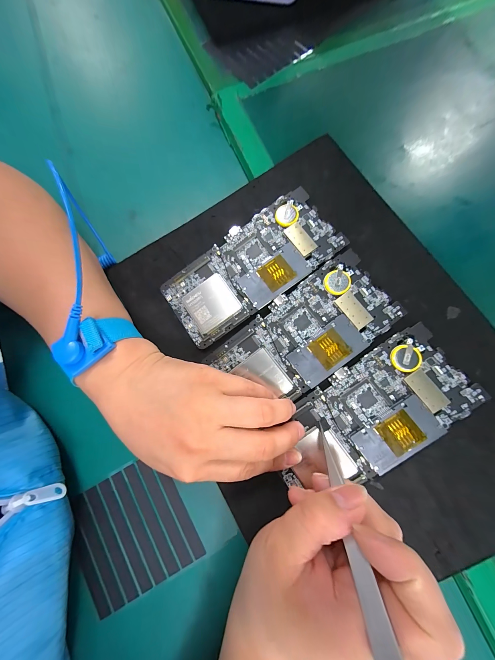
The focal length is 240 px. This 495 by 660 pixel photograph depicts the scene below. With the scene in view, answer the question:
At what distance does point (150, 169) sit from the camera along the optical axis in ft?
2.227

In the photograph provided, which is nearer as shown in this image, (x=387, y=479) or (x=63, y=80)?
(x=387, y=479)

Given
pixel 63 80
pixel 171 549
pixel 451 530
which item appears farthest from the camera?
pixel 63 80

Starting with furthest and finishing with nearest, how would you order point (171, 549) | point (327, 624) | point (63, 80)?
point (63, 80) > point (171, 549) > point (327, 624)

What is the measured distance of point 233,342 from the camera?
0.683ft

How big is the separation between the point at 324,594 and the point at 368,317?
16.7cm

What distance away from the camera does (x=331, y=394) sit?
0.196 meters

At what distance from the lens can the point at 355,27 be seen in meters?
0.280

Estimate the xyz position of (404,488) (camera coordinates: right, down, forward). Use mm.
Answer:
(115, 117, 182)

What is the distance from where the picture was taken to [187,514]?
204 millimetres

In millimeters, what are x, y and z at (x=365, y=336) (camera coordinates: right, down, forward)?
(93, 5, 198)

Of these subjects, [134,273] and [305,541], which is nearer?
[305,541]

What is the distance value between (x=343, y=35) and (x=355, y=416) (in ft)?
1.299

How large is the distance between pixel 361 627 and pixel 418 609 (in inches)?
1.03

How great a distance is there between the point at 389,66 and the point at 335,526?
506 millimetres

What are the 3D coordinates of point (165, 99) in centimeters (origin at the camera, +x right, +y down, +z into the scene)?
(-16.0, -44.4, 47.4)

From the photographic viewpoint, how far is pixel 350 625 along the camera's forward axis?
0.103 meters

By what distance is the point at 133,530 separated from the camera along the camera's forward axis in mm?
198

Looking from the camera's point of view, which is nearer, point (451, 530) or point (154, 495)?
point (451, 530)

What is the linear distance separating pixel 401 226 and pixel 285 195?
0.332ft

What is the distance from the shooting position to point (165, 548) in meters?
0.196

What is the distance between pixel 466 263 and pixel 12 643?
805 millimetres

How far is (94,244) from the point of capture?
0.222 m
